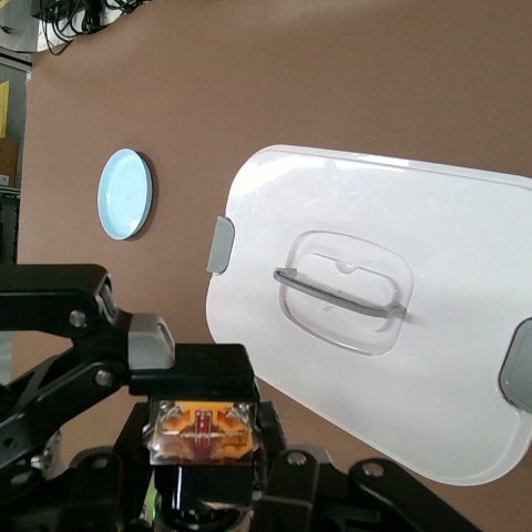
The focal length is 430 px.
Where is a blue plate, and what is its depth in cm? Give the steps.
Position in the image: (125, 180)
Edge pixels: (125, 149), (125, 238)
Size in the image = 238 − 149 = 89 px
True size ≈ 18.4 cm
Distance from the camera = focal length × true size / size in the image = 430 × 18.4 / 89 = 88.9 cm
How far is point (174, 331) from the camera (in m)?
0.791
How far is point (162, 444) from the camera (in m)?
0.124
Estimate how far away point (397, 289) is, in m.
0.348
